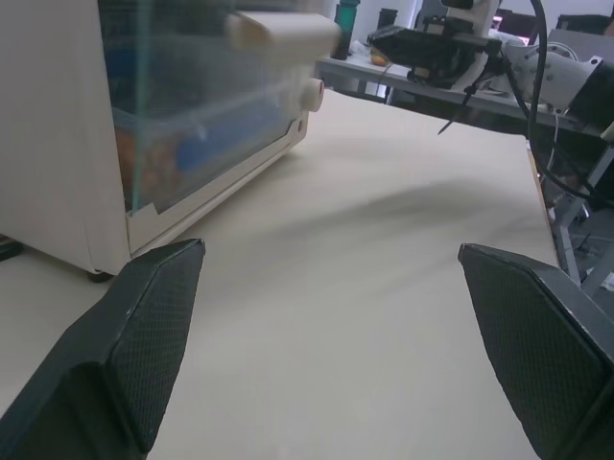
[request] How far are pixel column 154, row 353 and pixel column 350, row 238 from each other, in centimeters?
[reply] The distance is about 27.3 cm.
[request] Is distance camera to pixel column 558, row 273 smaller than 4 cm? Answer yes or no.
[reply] no
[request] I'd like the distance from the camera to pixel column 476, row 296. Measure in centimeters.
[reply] Roughly 9.4 cm from the viewpoint.
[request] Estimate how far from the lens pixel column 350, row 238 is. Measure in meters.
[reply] That's 0.334 m.
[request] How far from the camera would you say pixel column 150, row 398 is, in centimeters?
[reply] Roughly 6.8 cm from the viewpoint.
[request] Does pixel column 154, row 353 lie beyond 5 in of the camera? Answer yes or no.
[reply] no
